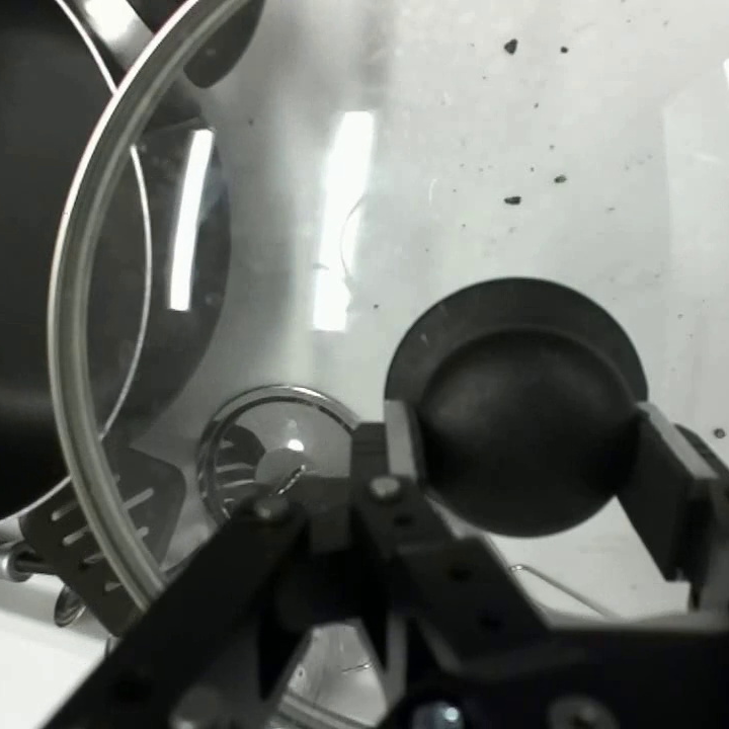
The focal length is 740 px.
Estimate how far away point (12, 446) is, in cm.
36.1
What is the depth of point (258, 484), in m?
0.383
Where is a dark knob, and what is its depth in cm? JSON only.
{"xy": [530, 399], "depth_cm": 15.5}
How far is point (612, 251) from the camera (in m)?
0.334
